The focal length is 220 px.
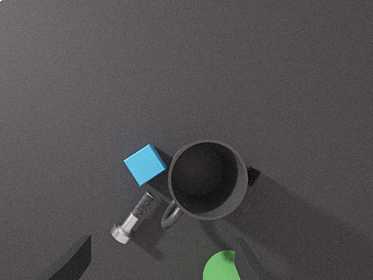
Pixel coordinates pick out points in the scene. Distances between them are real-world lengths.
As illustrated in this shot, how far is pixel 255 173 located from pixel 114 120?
213mm

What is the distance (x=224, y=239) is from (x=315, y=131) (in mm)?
211

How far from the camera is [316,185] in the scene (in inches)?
12.78

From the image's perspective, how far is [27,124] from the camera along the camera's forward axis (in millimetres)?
308

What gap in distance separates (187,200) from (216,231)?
9.1cm

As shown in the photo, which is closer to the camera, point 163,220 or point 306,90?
point 163,220

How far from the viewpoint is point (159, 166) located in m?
0.276

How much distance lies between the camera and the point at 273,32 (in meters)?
0.332

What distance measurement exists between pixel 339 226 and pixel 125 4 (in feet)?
1.510

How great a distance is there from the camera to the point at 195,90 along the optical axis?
0.322 m

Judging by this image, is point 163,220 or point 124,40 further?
point 124,40

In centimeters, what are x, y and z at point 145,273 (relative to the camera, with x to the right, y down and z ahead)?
(-5.8, 19.0, 30.6)

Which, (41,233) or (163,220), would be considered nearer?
(163,220)

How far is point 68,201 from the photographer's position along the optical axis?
0.306 meters

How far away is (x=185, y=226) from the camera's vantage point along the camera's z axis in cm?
31.2

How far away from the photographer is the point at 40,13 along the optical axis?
1.035ft

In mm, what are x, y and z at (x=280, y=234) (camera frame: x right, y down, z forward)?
(139, 139, 319)
